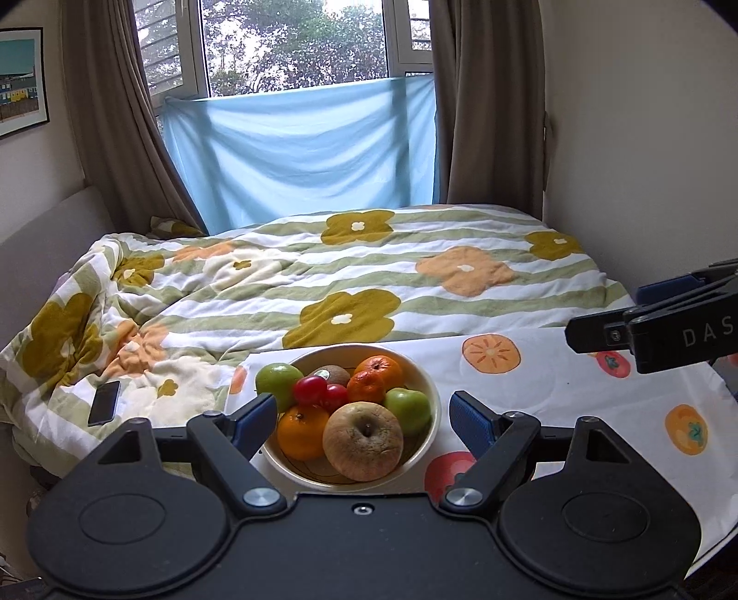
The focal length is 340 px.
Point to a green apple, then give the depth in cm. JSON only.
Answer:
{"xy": [408, 408], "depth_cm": 32.6}

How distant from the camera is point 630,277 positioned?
0.943 m

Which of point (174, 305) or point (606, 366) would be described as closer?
point (606, 366)

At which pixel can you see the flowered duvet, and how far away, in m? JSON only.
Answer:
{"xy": [415, 286], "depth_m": 0.915}

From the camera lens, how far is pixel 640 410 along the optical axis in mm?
331

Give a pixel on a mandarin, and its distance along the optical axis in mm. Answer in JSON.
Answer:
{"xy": [366, 387], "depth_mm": 334}

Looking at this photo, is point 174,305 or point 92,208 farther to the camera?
point 92,208

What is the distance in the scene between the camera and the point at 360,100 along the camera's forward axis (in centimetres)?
134.4

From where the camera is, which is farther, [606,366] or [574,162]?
[574,162]

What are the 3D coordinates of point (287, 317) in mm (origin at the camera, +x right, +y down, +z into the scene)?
(-193, -7, 872)

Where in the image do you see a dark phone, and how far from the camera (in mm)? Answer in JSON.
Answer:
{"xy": [104, 402], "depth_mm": 636}

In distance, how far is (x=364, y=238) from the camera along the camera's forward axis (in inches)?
46.56

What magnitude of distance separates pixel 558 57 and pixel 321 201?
1.333m

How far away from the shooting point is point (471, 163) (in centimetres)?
138.6

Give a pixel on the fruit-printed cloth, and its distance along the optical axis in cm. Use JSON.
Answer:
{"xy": [553, 387], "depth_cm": 38.6}

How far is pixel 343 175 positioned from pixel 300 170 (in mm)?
212

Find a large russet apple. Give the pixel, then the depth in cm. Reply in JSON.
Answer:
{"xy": [363, 441], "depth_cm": 27.4}

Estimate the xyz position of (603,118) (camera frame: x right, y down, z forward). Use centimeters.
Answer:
(88.3, -74.3, 86.5)

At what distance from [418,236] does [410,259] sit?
6.15 inches

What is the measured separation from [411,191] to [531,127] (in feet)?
2.262

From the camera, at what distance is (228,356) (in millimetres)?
782

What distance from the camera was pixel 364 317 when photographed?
820 millimetres

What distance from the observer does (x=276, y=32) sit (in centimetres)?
112.1
